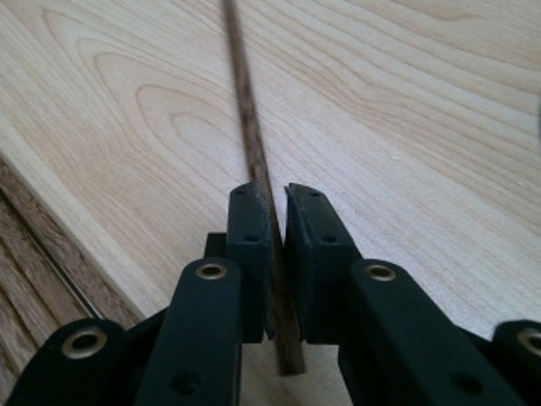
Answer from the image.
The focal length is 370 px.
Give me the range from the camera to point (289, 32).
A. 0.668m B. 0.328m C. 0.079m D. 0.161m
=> D
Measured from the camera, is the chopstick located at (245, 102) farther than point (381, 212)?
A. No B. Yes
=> B
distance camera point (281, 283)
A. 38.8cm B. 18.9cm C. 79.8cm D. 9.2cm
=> D
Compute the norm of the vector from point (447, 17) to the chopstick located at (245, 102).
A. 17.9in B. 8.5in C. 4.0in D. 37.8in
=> C
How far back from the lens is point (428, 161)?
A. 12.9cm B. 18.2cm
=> A
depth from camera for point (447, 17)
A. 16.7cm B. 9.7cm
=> A
